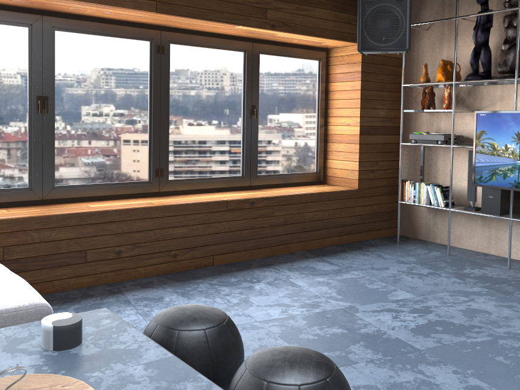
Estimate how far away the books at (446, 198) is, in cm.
514.4
